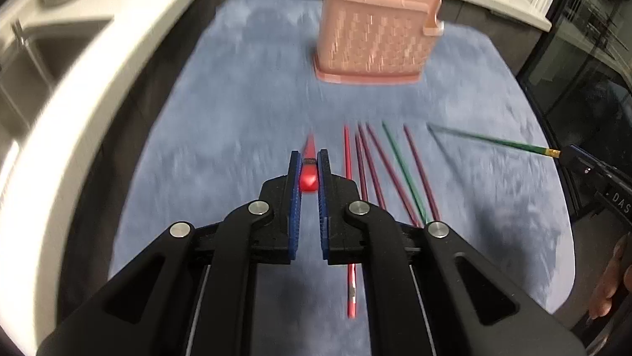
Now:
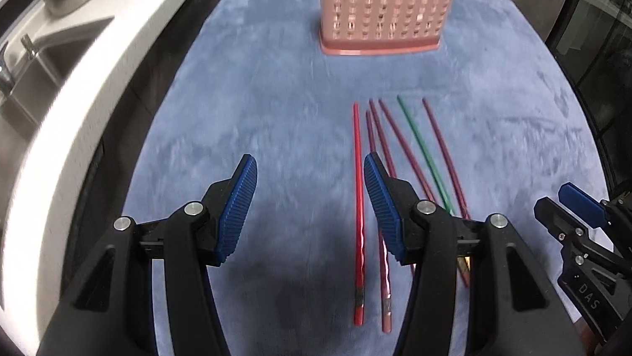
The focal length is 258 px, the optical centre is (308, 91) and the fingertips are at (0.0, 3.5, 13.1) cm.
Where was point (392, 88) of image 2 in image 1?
[378, 114]
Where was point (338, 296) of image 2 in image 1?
[333, 291]
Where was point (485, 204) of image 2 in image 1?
[455, 217]
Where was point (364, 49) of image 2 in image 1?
[355, 78]
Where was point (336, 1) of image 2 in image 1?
[337, 35]
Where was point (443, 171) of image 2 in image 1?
[420, 188]
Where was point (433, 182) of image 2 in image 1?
[412, 197]
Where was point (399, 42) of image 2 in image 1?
[387, 74]
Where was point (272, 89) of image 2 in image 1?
[271, 108]
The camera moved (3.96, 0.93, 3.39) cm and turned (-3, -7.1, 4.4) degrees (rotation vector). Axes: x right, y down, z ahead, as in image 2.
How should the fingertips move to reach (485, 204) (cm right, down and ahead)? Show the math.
Match in image 1: (455, 217)
Lens distortion: too large to triangulate
Depth ≈ 20.8 cm
Right of the camera ≈ 18.9 cm
Down from the camera ≈ 12.1 cm
From the fingertips = (right, down, depth) − fingertips = (18.9, 12.1, 20.8) − (0.0, 3.5, 13.1) = (18.9, 8.6, 7.7) cm
If I closed now, would that point be between the fingertips? no
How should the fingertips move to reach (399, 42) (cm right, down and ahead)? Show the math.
Match in image 1: (387, 74)
Lens distortion: too large to triangulate
Depth ≈ 34.2 cm
Right of the camera ≈ 12.8 cm
Down from the camera ≈ -6.9 cm
From the fingertips = (right, down, depth) − fingertips = (12.8, -6.9, 34.2) − (0.0, 3.5, 13.1) = (12.8, -10.4, 21.1) cm
If I closed now, would that point be between the fingertips? no
